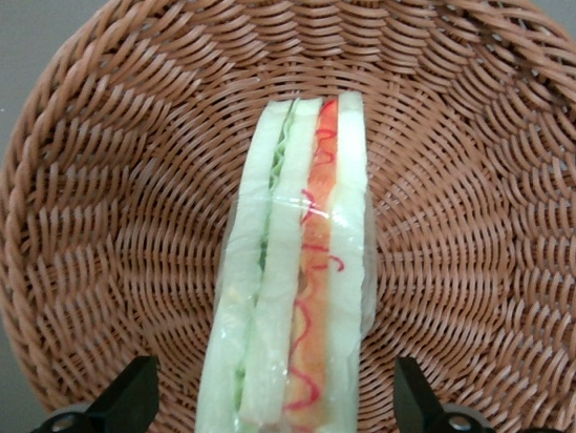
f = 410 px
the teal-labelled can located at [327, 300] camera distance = Not in this picture
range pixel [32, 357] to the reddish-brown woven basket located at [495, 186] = 9.8 inches
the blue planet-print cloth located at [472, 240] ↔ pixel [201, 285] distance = Not visible
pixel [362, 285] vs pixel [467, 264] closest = Pixel [362, 285]
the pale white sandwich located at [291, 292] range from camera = 5.0 inches
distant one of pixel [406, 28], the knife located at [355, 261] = Knife not visible
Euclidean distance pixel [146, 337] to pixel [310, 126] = 6.3 inches
